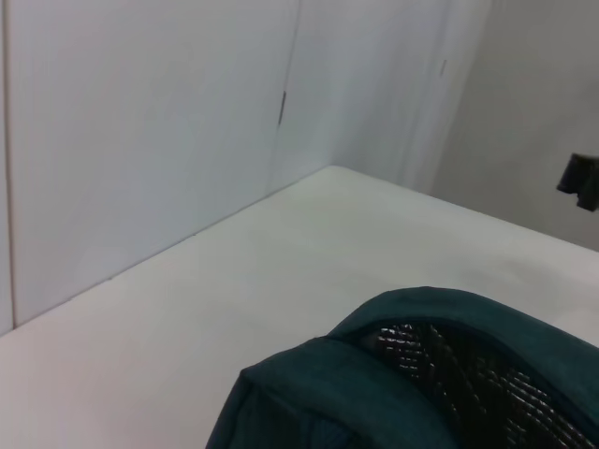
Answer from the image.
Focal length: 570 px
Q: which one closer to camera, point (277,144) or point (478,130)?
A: Point (277,144)
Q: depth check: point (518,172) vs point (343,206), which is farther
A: Point (518,172)
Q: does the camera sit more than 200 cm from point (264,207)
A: No
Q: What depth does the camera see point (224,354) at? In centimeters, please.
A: About 46.9 cm
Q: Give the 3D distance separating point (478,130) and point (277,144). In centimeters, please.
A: About 112.8 cm
